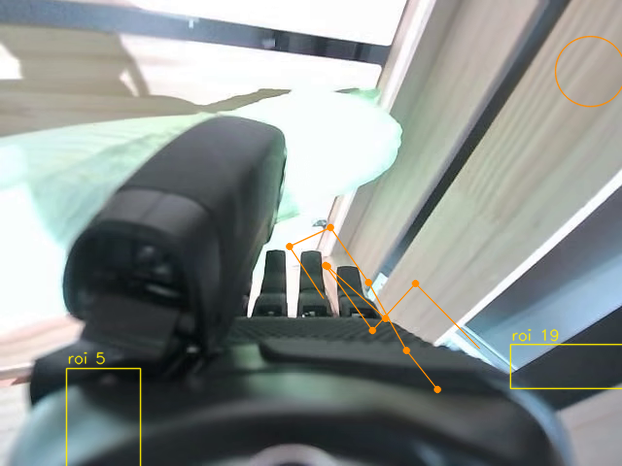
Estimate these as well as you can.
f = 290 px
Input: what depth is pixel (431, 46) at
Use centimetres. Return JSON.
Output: {"value_cm": 17.5}
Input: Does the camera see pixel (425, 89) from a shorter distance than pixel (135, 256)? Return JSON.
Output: {"value": false}
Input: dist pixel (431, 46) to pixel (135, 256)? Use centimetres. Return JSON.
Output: {"value_cm": 20.6}
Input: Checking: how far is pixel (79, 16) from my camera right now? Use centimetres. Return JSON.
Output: {"value_cm": 13.7}
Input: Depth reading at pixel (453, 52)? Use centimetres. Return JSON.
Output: {"value_cm": 16.9}
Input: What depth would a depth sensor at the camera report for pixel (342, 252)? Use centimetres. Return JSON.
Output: {"value_cm": 28.6}
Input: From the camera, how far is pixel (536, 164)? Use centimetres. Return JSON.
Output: {"value_cm": 14.4}
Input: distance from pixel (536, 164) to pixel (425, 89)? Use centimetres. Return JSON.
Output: {"value_cm": 8.2}
